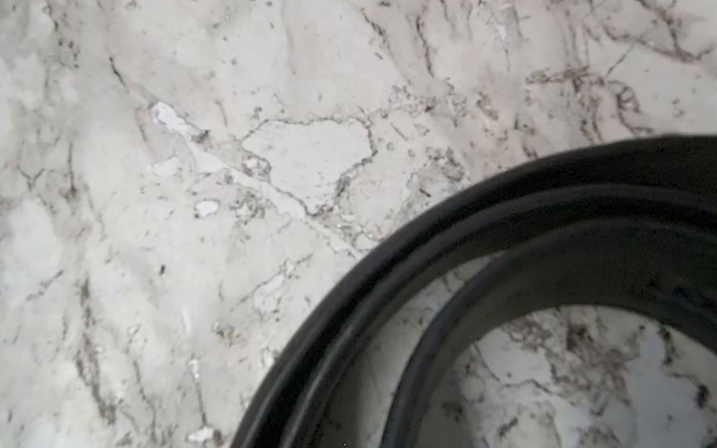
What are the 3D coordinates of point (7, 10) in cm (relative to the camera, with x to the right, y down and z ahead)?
(-9.4, -5.4, 16.6)

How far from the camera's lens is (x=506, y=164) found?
151mm

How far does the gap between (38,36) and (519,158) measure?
12.8 centimetres

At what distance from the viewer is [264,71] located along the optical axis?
0.524 feet

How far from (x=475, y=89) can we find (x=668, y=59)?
0.052 meters

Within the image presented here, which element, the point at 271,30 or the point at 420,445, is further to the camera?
the point at 271,30

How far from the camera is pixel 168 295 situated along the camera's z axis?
14.1 centimetres

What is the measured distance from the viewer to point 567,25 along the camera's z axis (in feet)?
0.538

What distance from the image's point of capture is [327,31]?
6.44 inches

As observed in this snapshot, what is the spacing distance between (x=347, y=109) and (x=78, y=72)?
0.230ft

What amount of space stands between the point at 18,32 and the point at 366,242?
0.107m

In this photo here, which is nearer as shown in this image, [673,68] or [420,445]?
[420,445]

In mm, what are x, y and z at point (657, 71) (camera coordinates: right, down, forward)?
(78, -37, 160)

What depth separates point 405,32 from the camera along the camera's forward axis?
6.44 inches

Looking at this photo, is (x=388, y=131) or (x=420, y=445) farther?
(x=388, y=131)

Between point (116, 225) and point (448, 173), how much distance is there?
0.260ft

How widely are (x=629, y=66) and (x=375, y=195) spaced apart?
0.074m

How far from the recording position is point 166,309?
140 mm

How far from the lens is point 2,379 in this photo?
13.6cm

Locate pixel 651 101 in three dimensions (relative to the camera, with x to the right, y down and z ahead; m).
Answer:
(0.075, -0.029, 0.157)

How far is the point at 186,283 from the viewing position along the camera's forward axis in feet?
0.466
